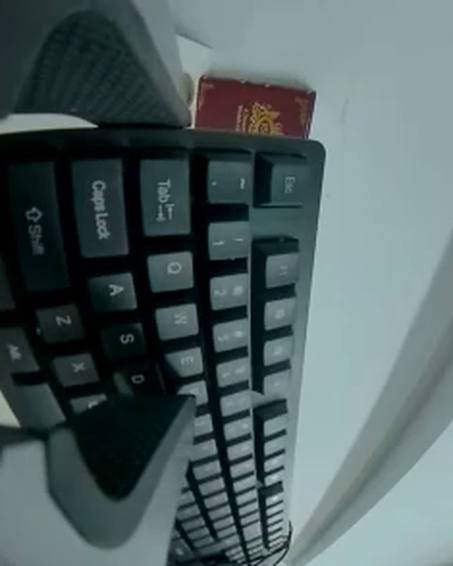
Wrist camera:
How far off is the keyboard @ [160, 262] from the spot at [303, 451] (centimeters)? 122.9 centimeters.
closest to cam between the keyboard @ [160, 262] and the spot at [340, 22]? The keyboard @ [160, 262].
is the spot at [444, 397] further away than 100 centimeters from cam No.
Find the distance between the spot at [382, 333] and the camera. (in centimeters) 66.1 centimeters.
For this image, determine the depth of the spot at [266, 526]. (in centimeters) 16.8 centimeters.
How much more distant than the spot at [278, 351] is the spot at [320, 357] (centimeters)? 65.4 centimeters.
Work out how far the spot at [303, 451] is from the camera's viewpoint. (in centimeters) 107.3 centimeters.
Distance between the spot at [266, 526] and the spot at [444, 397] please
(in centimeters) 71.7 centimeters.
